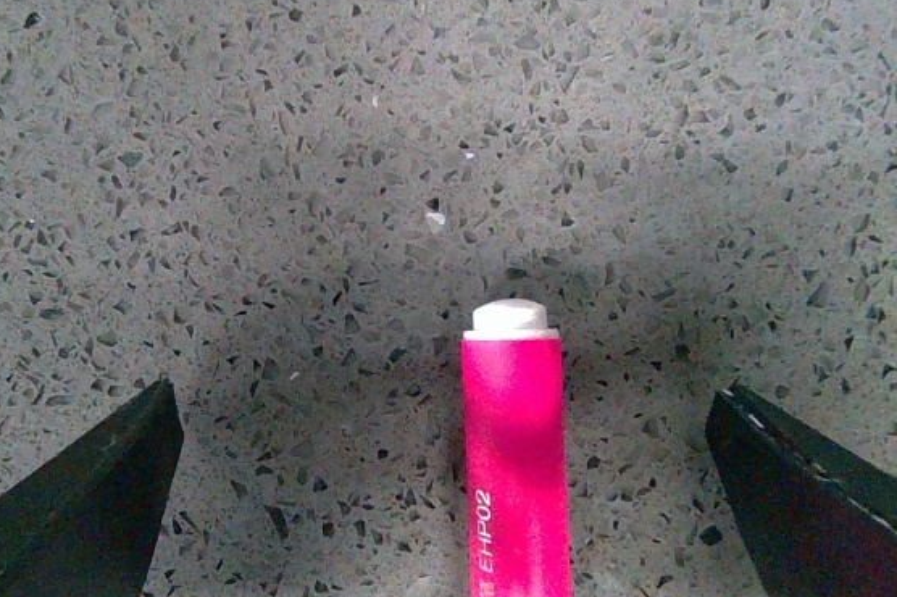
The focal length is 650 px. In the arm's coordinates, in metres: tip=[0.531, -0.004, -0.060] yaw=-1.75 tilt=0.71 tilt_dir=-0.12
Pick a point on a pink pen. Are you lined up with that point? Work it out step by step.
Pink pen: pixel (512, 347)
Where the gripper would land, going straight down: (431, 401)
Error right in the image ~ 0.012 m
Error up in the image ~ 0.009 m
Image right, in the arm's axes = (cos(yaw), sin(yaw)) = (cos(-1.75), sin(-1.75)) = (-0.178, -0.984)
Image up, in the arm's axes = (-sin(yaw), cos(yaw)) = (0.984, -0.178)
Move = error right * image right + error up * image up = 0.012 * (-0.178, -0.984) + 0.009 * (0.984, -0.178) = (0.007, -0.013) m
Goal = tip + move = (0.531, -0.004) + (0.007, -0.013) = (0.538, -0.017) m
Distance to move = sqrt(0.007**2 + (-0.013)**2) = 0.015 m
Lined up (within 0.02 m)? 0.015 < 0.02, so yes
